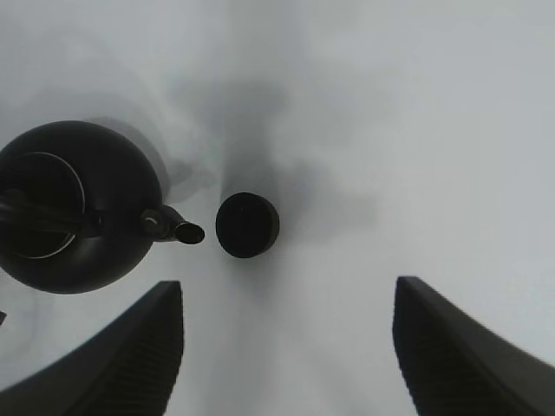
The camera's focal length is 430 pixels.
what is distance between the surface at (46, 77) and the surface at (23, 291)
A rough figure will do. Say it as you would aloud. eight inches
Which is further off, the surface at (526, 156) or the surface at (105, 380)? the surface at (526, 156)
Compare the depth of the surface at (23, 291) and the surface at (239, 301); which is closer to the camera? the surface at (239, 301)
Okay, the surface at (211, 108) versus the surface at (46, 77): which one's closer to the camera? the surface at (211, 108)
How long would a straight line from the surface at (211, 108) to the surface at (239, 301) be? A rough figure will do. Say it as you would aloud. seven inches
